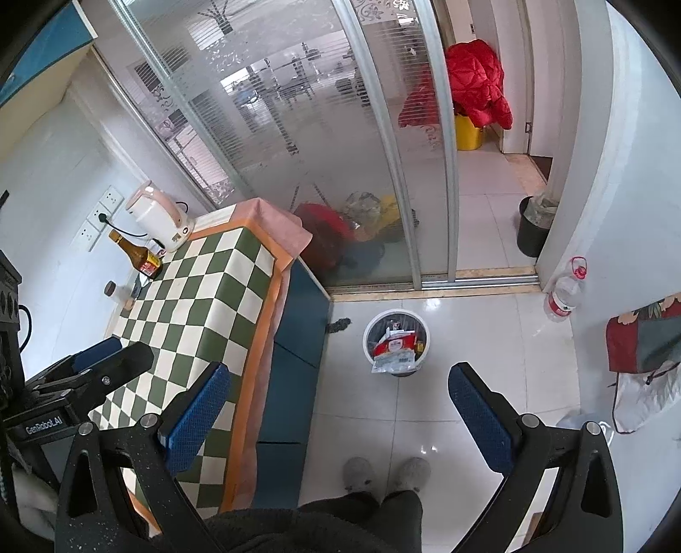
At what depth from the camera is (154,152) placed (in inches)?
26.94

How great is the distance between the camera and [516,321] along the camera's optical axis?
101.4cm

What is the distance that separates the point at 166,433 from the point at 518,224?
169.2 centimetres

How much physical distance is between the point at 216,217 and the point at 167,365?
19.29 inches

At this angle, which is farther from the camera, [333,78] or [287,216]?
[287,216]

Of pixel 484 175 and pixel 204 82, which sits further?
pixel 484 175

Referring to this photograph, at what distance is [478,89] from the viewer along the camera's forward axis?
1047mm

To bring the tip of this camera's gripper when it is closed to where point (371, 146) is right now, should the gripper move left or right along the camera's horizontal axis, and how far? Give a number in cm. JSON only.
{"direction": "right", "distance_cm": 9.2}

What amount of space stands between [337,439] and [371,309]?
2.120 ft

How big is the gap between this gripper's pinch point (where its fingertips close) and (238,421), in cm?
58.3

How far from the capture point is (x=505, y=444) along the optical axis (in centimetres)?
6.1

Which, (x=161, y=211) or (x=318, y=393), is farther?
(x=318, y=393)

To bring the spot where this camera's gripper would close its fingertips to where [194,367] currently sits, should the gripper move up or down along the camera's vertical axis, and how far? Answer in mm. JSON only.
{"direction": "down", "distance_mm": 136}

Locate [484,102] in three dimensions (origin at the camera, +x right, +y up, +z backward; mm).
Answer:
(885, 1131, -1112)

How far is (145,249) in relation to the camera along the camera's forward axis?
70.1cm

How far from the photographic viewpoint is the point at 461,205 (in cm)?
145.4

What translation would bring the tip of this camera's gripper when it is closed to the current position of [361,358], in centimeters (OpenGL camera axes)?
(10.5, -28.7, -105.4)

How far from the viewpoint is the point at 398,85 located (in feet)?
1.64

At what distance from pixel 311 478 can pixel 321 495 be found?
9.8 cm

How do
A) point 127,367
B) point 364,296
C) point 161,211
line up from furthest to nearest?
point 364,296, point 161,211, point 127,367

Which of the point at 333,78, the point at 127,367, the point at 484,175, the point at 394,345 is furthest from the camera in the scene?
the point at 484,175

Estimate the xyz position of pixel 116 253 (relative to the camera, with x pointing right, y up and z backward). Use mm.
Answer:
(-843, 133, -727)

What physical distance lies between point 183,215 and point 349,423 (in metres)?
1.05

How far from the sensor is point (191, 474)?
39.9 centimetres

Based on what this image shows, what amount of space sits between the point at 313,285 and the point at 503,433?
1066 millimetres

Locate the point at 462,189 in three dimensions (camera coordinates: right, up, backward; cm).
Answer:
(82.1, 65.9, -151.8)

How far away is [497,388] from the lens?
910 millimetres
